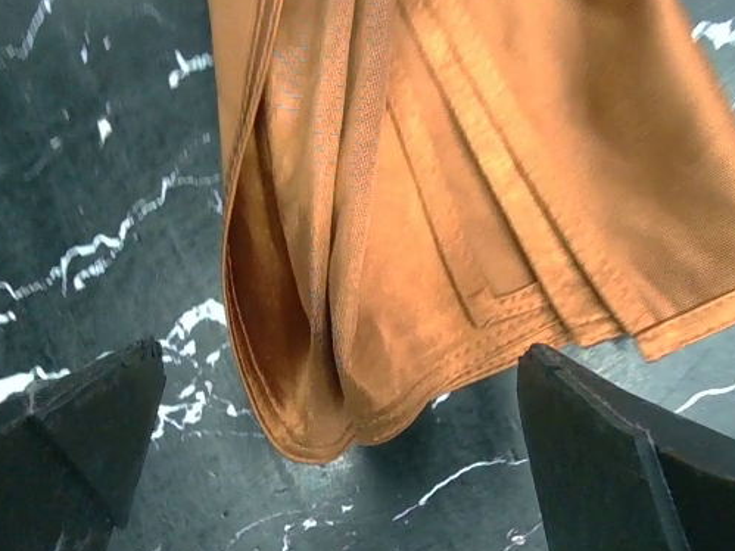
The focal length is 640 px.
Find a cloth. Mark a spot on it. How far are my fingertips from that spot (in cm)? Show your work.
Where the fingertips would meet: pixel (334, 356), depth: about 14.9 cm
Cloth: pixel (498, 196), depth: about 19.3 cm
Forward = object depth - fingertip depth = 19.3 - 14.9 = 4.4 cm
Right of the fingertips: about 4.7 cm
Down from the fingertips: about -4.3 cm
Total distance = sqrt(forward^2 + right^2 + down^2) = sqrt(4.4^2 + 4.7^2 + (-4.3)^2) = 7.7 cm
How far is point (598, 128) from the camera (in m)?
0.189
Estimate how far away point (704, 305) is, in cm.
17.8
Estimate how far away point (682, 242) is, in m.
0.181
